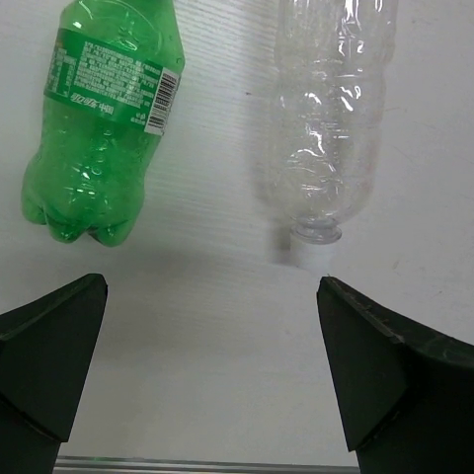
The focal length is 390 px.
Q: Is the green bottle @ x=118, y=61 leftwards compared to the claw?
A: Yes.
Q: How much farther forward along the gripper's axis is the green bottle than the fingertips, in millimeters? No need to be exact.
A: 91 mm.
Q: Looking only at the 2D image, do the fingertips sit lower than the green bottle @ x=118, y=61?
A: Yes.
